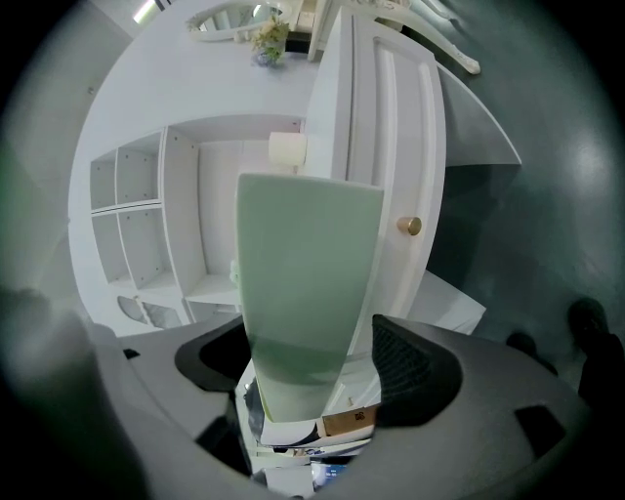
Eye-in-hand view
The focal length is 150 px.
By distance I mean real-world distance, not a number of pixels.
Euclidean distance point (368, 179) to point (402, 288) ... 6.0in
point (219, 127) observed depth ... 16.2in
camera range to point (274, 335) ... 2.6in
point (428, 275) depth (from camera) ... 25.9in
